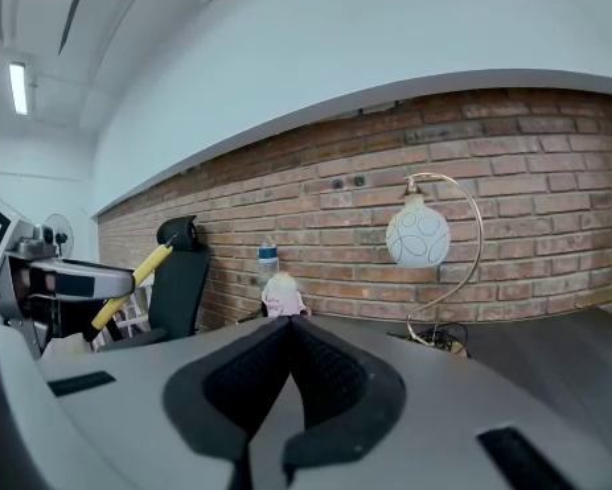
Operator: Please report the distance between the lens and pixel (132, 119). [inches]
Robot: 48.2 in
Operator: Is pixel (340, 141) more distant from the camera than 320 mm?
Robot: yes
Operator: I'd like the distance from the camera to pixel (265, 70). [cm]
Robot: 54.9 cm
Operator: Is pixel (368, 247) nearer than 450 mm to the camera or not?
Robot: no
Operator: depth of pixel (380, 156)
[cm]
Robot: 55.4 cm
